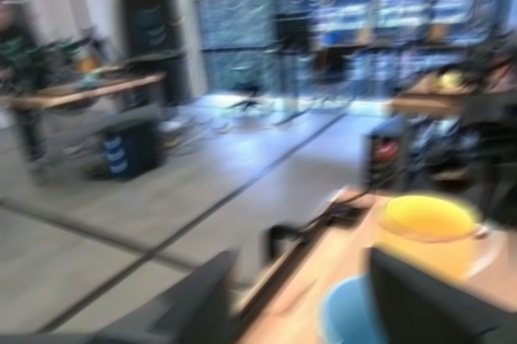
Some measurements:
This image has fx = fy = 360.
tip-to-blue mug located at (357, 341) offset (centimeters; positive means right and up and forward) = (+6, -13, +12)
